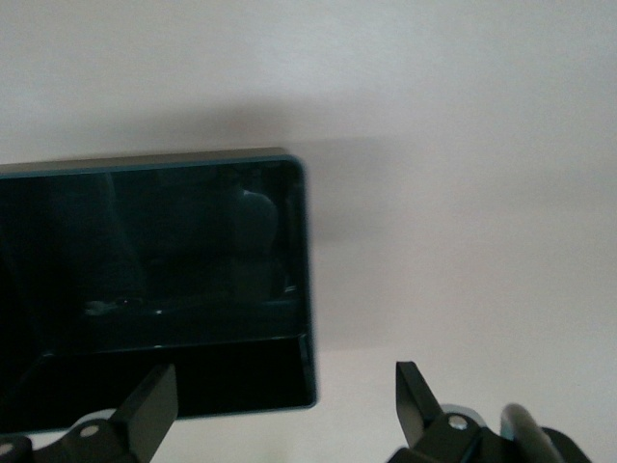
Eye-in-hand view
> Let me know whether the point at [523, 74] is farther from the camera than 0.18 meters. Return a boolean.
True
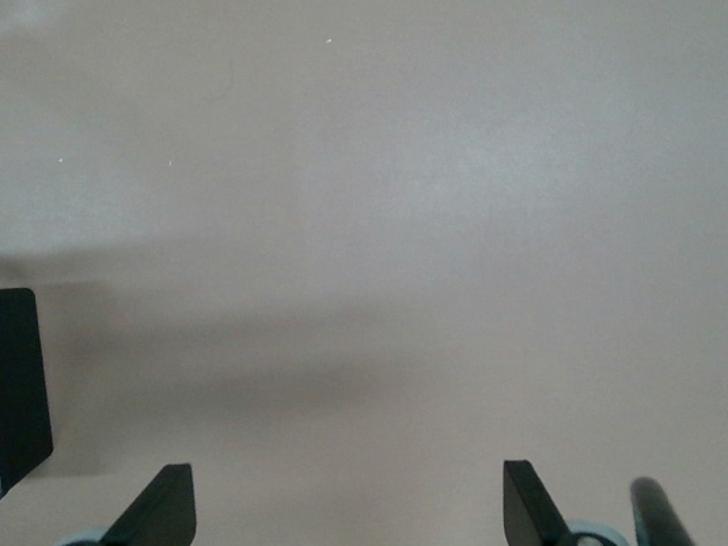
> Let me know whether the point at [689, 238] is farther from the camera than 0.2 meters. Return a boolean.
True
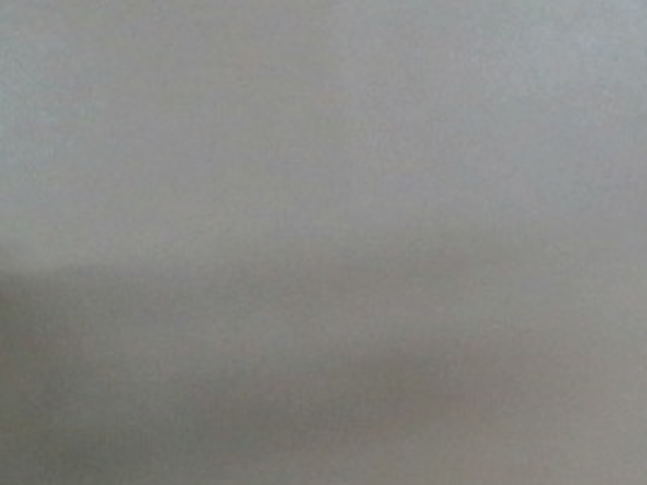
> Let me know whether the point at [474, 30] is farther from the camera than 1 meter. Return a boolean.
False
